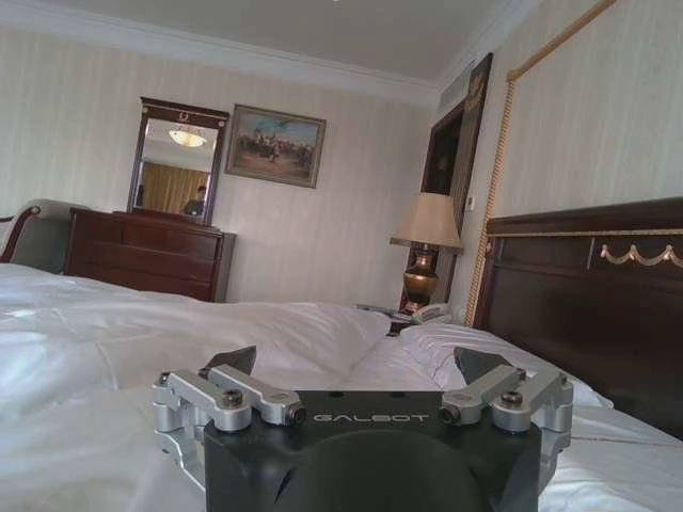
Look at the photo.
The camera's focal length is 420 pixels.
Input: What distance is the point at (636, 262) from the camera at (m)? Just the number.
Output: 1.10
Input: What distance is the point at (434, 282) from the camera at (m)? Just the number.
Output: 2.44
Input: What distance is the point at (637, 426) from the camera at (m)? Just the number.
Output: 0.85
